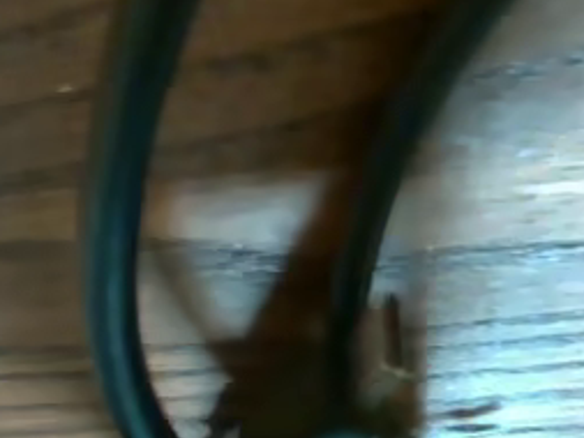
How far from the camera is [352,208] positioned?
0.070 m

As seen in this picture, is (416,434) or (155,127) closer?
(155,127)

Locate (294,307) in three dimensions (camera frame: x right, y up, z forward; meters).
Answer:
(0.000, -0.009, 0.079)

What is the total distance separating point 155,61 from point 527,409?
0.060 m

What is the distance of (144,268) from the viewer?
7.6 cm

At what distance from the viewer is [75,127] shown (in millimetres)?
65

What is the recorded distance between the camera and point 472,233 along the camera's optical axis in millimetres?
72

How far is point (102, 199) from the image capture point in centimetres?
6.8

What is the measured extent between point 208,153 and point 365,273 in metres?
0.020

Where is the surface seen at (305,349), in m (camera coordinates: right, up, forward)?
(0.002, -0.014, 0.083)

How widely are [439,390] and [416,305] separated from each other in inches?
0.57

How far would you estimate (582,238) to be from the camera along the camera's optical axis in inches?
2.84

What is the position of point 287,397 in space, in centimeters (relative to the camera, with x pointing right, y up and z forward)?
(-0.1, -2.1, 8.7)

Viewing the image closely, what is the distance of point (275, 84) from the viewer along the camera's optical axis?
6.2 cm

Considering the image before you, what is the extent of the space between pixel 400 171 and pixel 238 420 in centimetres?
4.1

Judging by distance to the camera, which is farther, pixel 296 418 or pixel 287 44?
pixel 296 418

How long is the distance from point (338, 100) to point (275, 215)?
0.54 inches

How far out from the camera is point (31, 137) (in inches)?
2.60

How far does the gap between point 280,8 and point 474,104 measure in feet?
0.060

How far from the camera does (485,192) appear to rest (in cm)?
6.9

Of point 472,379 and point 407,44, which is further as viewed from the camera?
point 472,379
